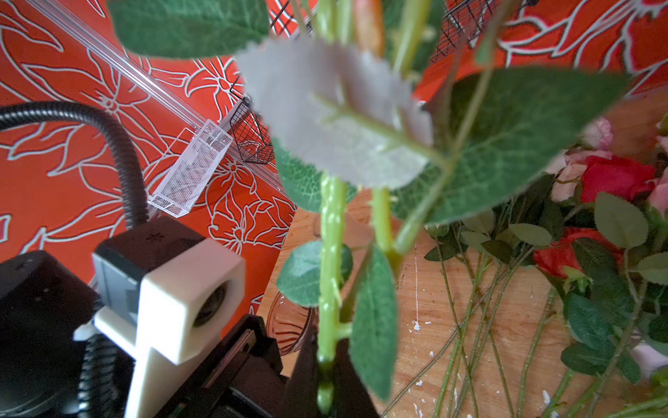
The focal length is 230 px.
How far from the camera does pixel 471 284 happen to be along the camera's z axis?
384 mm

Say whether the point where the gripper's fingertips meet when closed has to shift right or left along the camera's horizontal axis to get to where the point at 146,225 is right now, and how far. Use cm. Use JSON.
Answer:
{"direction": "left", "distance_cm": 6.9}

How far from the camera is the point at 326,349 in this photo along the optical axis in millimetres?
72

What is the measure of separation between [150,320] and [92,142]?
80.6 centimetres

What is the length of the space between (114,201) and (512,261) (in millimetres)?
899

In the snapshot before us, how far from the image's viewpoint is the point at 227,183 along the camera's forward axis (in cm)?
84.8

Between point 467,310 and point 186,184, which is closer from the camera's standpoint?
point 467,310

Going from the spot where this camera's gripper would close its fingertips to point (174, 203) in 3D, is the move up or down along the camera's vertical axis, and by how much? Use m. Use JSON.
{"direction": "up", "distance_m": 0.046}

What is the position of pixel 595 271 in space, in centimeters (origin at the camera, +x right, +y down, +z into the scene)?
(29.0, 7.0, 25.1)

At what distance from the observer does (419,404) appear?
350 millimetres

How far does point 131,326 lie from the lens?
0.286 feet

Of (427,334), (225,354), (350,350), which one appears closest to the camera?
(350,350)

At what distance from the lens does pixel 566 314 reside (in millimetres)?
275

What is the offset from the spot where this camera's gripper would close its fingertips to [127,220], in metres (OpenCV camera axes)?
(-0.084, -0.043, 0.005)

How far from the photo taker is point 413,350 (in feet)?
1.291

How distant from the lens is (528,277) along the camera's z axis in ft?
1.106

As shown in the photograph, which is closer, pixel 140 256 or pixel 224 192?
pixel 140 256

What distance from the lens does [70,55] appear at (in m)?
0.620

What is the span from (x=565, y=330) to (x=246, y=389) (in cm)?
37.9

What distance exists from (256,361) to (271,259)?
81.2 centimetres

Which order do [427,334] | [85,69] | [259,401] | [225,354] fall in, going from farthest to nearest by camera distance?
1. [85,69]
2. [427,334]
3. [225,354]
4. [259,401]

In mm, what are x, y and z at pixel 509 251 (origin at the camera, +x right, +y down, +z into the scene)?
(261, 66, 332)

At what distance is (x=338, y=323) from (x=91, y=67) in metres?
0.950

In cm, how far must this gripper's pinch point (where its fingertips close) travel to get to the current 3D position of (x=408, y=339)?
38.6

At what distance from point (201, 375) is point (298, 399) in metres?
0.099

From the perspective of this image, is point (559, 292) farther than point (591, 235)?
Yes

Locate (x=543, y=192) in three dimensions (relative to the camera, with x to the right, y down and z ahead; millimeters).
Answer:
(297, -13, 319)
